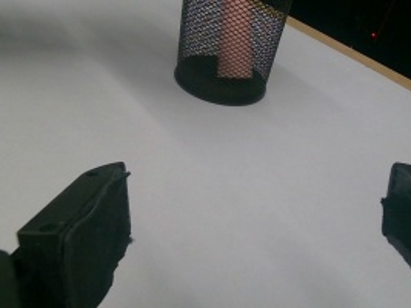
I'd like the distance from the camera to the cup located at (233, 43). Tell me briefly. I'd say 24.5 cm.
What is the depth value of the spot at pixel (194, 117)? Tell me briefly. Approximately 25.4 cm.
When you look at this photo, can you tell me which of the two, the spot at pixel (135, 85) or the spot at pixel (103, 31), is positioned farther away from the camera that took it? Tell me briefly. The spot at pixel (103, 31), by depth.
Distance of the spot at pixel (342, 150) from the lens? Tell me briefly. The depth is 25.2 cm.
